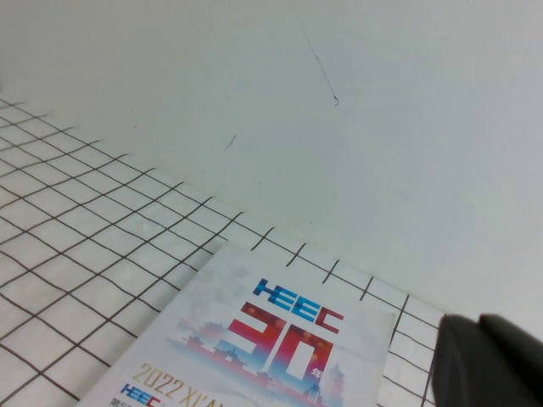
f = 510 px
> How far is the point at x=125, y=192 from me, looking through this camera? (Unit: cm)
about 62.6 centimetres
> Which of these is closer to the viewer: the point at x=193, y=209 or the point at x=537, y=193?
the point at x=537, y=193
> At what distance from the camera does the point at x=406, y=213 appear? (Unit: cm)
about 59.3 centimetres
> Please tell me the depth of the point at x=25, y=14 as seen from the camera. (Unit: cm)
about 69.2 centimetres
